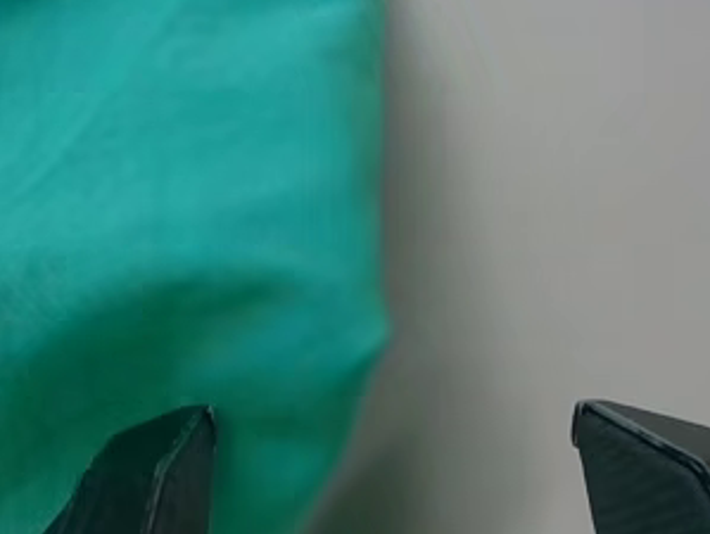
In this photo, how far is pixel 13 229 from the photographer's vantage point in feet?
0.319

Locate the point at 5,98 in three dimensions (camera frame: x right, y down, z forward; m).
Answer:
(-0.043, -0.021, 0.114)

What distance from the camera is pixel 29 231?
0.097 metres

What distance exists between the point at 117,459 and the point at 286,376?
0.086 feet

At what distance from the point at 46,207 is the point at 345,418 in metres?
0.040

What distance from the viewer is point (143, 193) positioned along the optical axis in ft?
0.331

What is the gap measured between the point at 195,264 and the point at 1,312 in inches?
0.78

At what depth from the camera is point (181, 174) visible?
10.3 centimetres

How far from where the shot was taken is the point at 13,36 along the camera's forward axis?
4.80 inches

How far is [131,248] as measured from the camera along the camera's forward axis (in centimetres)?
9.6

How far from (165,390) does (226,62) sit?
41 millimetres

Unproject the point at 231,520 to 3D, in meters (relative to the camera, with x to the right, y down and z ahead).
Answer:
(-0.013, 0.027, 0.096)

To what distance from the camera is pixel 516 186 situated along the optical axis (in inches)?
6.37

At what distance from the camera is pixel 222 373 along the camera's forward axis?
9.6cm

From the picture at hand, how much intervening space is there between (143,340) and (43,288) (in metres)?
0.011

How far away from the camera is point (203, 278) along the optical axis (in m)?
0.095

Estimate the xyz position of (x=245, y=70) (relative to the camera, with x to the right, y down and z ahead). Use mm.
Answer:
(-13, -23, 112)
